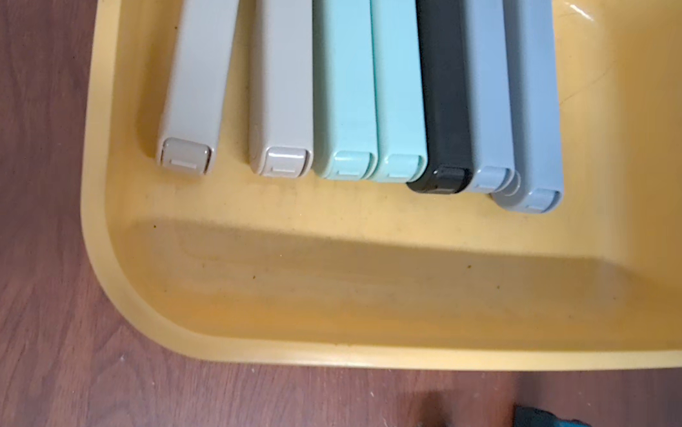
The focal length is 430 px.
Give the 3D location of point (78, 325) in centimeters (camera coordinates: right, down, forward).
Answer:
(-12.2, 4.9, 18.6)

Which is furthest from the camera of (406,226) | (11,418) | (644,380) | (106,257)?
(644,380)

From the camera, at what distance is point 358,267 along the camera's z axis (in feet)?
0.823

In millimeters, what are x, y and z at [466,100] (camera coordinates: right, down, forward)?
(66, -58, 251)

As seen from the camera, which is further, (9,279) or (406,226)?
(406,226)

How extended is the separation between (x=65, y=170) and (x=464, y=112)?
0.209m

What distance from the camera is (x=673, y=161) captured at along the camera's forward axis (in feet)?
1.036

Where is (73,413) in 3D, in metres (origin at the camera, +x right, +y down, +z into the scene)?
(-0.121, 0.085, 0.182)

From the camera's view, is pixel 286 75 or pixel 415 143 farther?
pixel 415 143

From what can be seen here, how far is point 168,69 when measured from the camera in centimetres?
20.6

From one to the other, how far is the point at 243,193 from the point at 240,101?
0.155 ft

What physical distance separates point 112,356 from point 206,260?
0.060 metres

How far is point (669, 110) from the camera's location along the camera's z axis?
0.321m

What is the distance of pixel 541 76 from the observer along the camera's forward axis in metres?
0.276

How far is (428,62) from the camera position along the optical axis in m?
0.245

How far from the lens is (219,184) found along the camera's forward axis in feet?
0.722

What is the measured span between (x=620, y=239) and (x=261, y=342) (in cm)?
28.5

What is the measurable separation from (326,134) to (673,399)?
31.1 cm

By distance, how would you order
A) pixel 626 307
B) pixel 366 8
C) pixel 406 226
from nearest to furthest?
pixel 366 8 → pixel 406 226 → pixel 626 307

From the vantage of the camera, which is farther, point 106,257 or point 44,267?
point 44,267

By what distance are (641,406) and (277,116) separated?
1.020 feet

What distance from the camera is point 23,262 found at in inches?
7.01

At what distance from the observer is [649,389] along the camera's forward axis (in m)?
0.341
